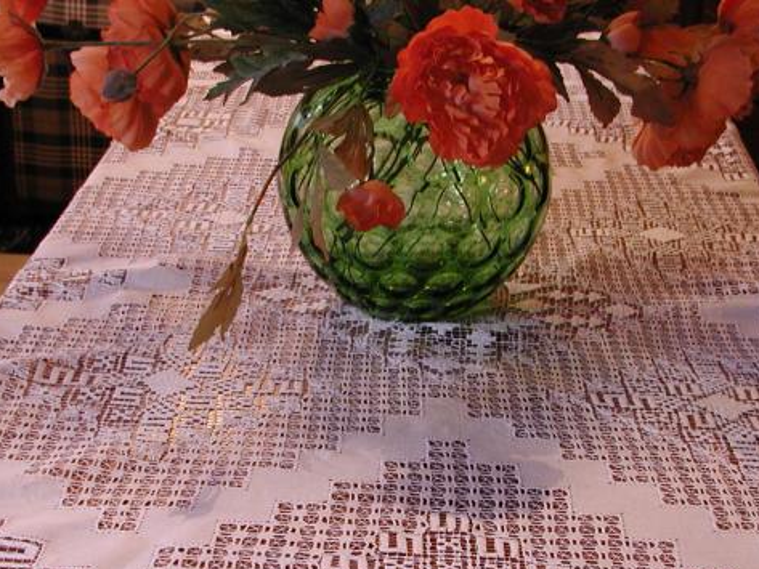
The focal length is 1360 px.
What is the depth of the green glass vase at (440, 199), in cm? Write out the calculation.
Opposite edges: (277, 185), (551, 185)
Actual size: about 26.6 cm
Size in the image = 551 - 277 = 274 px
Depth = focal length * actual size / size in the image = 1360 * 26.6 / 274 = 132.0 cm
